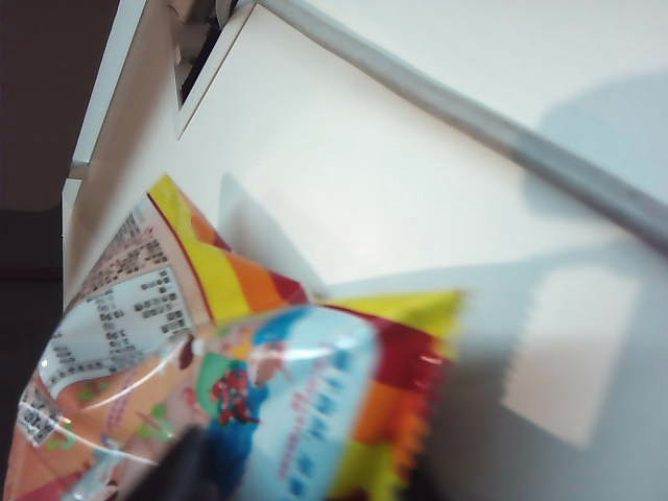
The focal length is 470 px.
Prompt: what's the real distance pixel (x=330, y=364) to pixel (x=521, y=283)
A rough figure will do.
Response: approx 53 millimeters

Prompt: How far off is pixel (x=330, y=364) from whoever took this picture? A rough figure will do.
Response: Approximately 81 millimeters.

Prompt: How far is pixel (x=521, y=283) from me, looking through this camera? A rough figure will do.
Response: It's 109 millimeters away.

